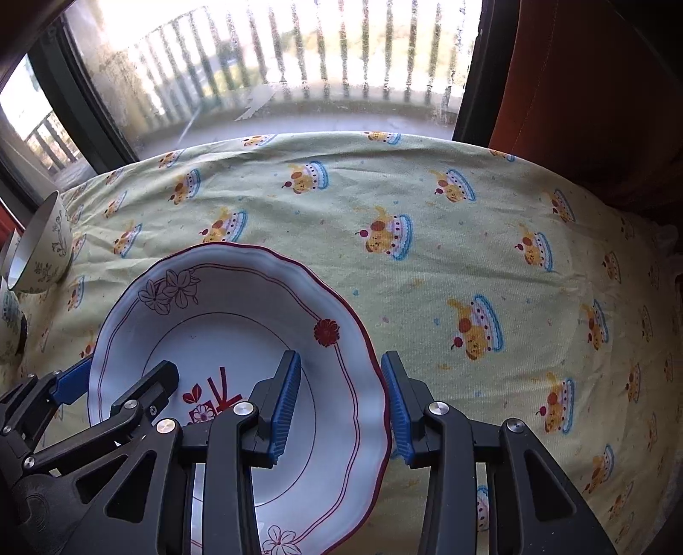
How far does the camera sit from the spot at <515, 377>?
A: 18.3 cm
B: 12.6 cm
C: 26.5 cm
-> B
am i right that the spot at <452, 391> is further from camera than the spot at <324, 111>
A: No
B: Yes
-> A
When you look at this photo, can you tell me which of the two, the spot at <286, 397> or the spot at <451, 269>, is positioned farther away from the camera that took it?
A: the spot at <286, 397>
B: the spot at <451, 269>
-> B
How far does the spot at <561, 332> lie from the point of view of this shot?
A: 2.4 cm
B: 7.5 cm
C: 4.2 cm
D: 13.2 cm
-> D
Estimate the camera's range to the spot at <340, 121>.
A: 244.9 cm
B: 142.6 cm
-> B
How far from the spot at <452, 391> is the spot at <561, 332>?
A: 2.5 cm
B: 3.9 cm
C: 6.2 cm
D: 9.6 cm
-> D
